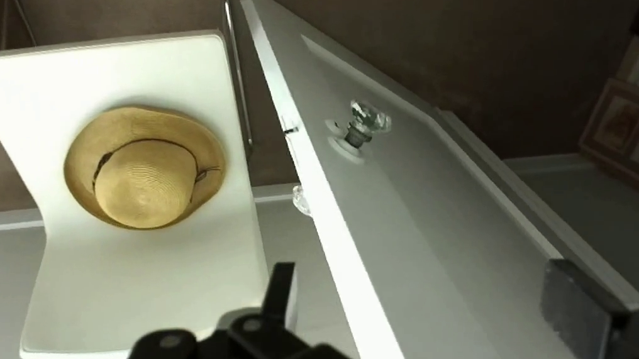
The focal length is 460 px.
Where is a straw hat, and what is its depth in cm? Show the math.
Position in the image: (146, 160)
Edge pixels: (134, 229), (154, 108)
Apparent span = sqrt((154 - 134)^2 + (229 - 108)^2) = 123 px
Real span: about 23.3 cm
Depth = focal length * real span / apparent span = 460 * 23.3 / 123 = 87.1 cm
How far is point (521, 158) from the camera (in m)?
1.773
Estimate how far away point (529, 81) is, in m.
1.576
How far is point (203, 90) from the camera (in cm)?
88.3
